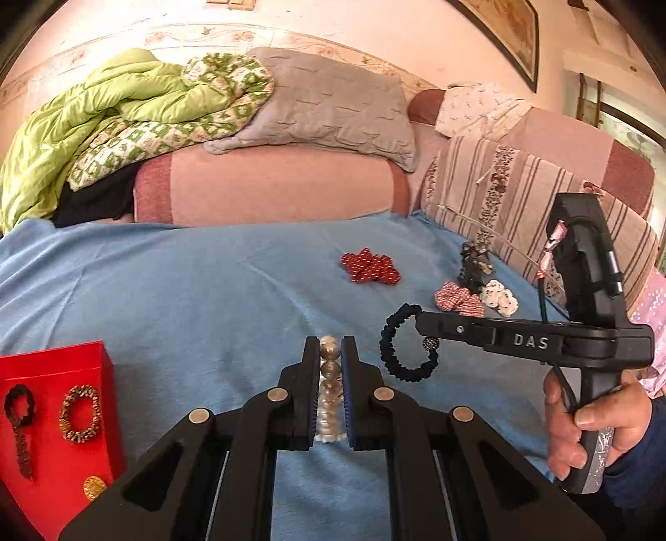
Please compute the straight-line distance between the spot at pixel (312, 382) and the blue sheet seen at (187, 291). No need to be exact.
The distance is about 12 inches.
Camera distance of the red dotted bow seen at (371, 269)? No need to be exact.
Maybe 16 inches.
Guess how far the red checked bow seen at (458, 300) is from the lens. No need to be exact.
The depth is 15 inches.
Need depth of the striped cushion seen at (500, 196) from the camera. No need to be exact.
Roughly 22 inches.
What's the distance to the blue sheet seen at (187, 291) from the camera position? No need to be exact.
The blue sheet seen at (187, 291) sits about 12 inches away.
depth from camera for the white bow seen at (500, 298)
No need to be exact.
The depth is 16 inches.
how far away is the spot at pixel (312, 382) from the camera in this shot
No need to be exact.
3 inches from the camera.
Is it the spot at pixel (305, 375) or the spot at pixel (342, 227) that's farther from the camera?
I'd go with the spot at pixel (342, 227).
